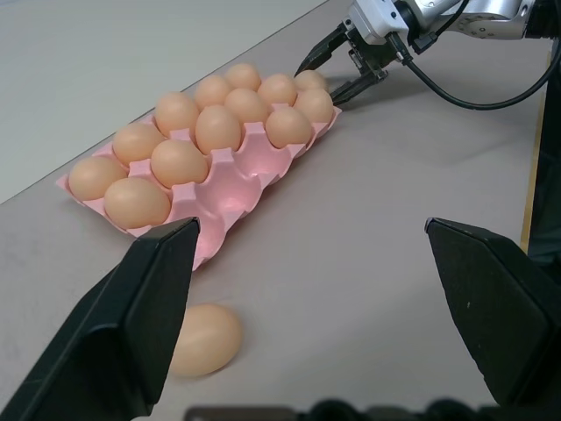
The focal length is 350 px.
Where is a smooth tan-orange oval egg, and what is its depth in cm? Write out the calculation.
Position in the image: (137, 203)
Opposite edges: (104, 207), (168, 197)
Apparent size = √((168 − 104)² + (207 − 197)²) = 65 px
Real size ≈ 4.2 cm
Distance from the camera = focal length × real size ÷ apparent size = 350 × 4.2 ÷ 65 = 22.6 cm
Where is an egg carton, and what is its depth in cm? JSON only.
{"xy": [240, 174], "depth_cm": 27.0}
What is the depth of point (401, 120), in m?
0.365
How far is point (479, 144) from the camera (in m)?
0.346
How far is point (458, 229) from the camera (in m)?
0.088
